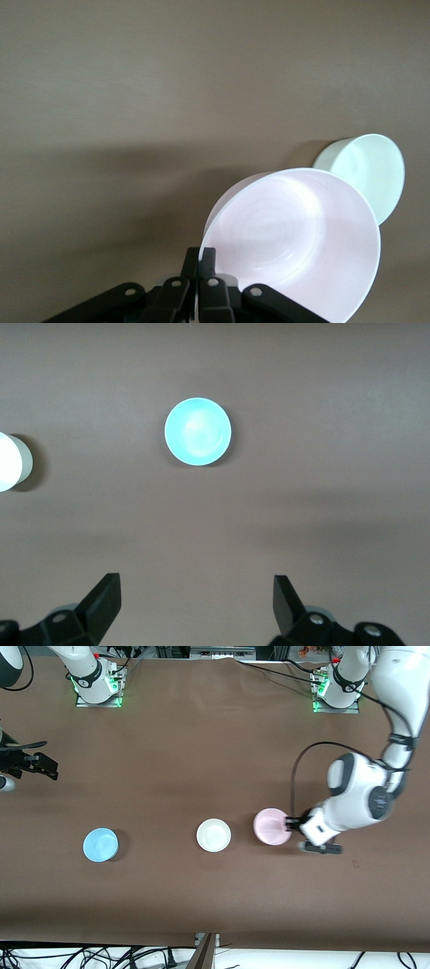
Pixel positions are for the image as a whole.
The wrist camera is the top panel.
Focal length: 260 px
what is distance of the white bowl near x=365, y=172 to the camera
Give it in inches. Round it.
13in
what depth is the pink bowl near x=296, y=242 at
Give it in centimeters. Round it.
20cm
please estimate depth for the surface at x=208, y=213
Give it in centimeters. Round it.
29cm
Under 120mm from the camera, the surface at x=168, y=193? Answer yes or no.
no
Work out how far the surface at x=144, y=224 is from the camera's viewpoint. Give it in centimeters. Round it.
27cm
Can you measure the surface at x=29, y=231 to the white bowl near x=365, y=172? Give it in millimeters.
379mm
